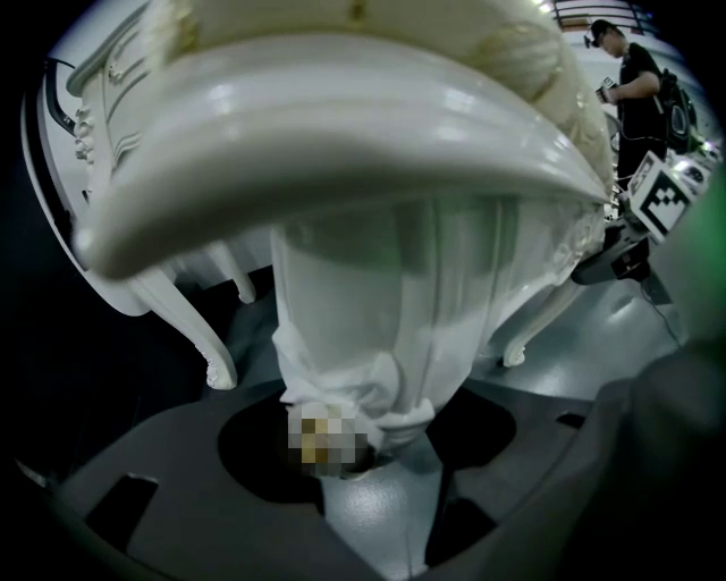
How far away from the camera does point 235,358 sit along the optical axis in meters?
0.425

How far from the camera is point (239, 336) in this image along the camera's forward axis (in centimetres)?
48.5

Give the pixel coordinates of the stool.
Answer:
[339, 149]

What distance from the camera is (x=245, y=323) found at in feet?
1.720

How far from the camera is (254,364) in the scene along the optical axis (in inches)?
16.00

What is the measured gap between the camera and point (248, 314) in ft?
1.811
